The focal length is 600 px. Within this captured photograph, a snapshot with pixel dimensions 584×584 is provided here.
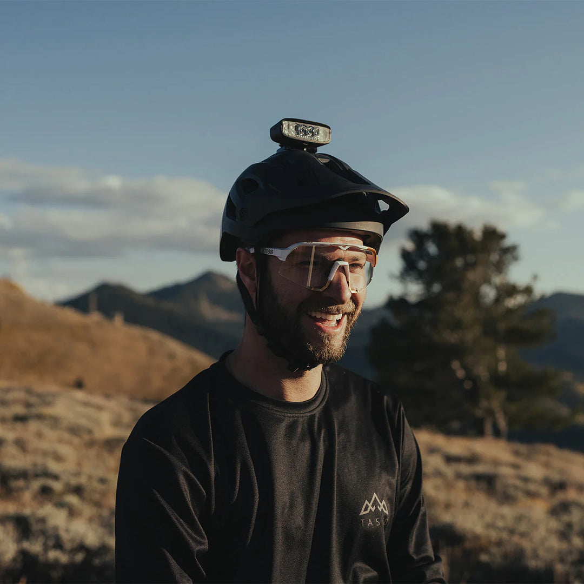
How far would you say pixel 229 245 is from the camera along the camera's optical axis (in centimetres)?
336

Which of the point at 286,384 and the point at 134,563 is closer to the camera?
the point at 134,563

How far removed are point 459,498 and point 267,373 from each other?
9.05 meters

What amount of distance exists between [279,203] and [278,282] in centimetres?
36

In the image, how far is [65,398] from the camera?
1783 cm

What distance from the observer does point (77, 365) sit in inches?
1619

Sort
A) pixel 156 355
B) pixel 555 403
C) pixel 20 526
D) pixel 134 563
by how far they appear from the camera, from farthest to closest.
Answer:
pixel 555 403 → pixel 156 355 → pixel 20 526 → pixel 134 563

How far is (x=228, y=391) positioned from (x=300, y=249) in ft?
2.33

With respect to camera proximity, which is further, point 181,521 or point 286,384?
point 286,384

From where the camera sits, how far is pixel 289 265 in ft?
8.93

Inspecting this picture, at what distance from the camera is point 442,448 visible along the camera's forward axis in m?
17.5

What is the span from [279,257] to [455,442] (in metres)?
20.0

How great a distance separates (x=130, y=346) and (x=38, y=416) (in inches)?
1340

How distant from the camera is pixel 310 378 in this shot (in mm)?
2805

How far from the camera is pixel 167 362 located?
47125 mm

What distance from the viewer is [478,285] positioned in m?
28.3

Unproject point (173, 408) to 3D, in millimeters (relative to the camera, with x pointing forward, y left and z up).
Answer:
(2463, 485, -479)

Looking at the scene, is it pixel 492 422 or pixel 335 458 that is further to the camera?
pixel 492 422

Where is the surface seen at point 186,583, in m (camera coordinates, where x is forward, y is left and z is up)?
(2.27, 0.40, -1.10)

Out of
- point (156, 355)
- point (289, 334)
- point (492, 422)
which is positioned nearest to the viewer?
point (289, 334)

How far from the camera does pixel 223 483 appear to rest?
94.8 inches

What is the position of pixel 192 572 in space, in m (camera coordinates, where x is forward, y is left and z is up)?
(2.34, 0.39, -1.09)

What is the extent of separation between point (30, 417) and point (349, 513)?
521 inches
